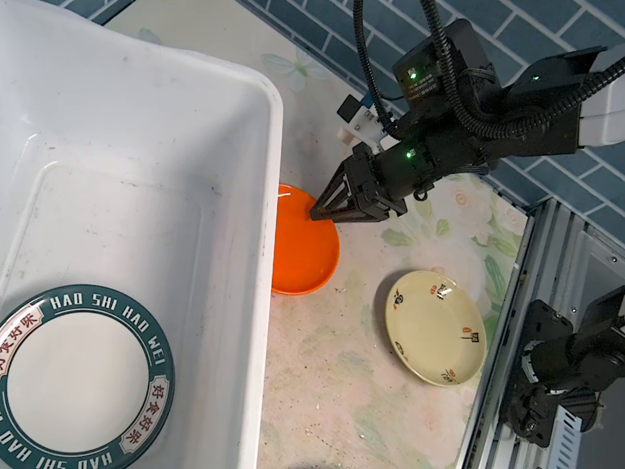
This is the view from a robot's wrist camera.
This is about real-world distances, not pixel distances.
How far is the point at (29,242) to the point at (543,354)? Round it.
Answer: Approx. 0.65 m.
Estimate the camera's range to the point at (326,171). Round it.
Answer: Approx. 0.61 m.
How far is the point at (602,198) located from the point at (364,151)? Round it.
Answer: Approx. 0.49 m.
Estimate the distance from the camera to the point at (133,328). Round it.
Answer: Approx. 0.37 m.
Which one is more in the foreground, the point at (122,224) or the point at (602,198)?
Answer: The point at (122,224).
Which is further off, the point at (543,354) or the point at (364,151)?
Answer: The point at (543,354).
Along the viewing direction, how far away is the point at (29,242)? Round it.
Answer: Approx. 0.39 m.
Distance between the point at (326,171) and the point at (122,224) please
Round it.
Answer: Approx. 0.31 m.
